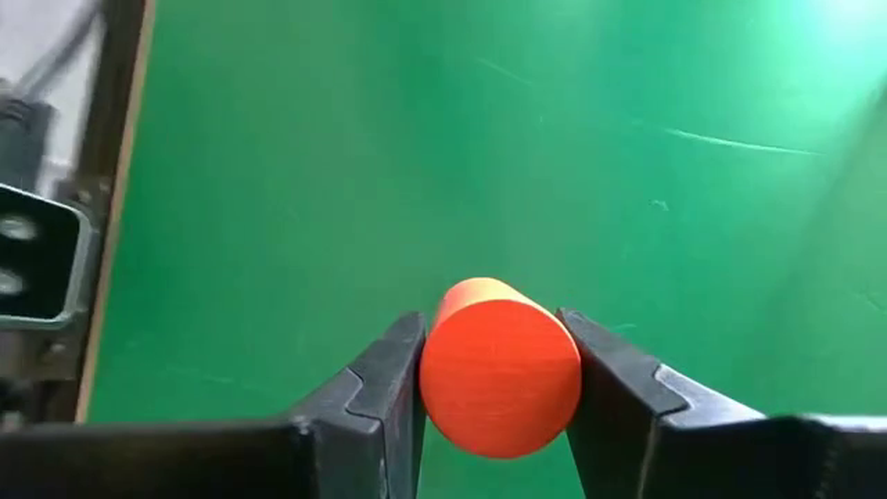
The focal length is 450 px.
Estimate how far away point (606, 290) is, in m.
0.149
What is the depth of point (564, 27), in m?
0.177
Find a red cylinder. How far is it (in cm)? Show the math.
Location: (499, 366)
Endpoints: (425, 344), (578, 403)
Size in the image = √((578 - 425)² + (403 - 344)²) = 164 px
True size ≈ 3.1 cm
Distance from the camera = focal length · true size / size in the image = 450 · 3.1 / 164 = 8.5 cm
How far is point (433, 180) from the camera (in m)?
0.166
